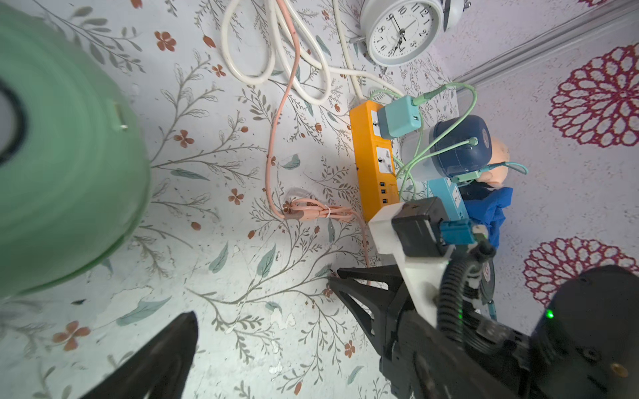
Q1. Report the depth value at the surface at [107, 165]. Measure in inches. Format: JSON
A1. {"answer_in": 2.9}

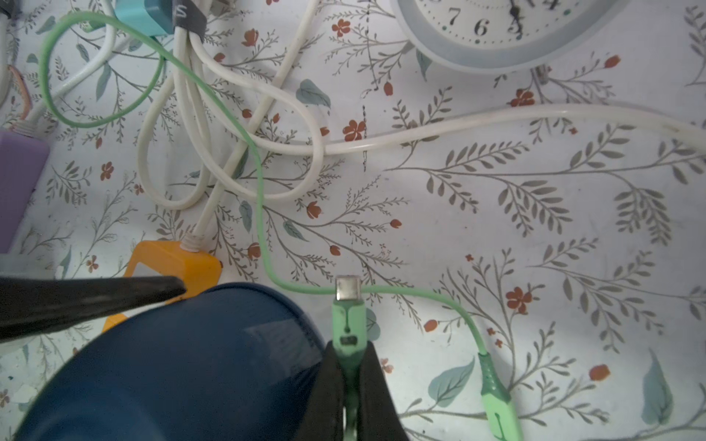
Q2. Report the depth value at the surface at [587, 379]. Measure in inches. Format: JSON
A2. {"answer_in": 5.1}

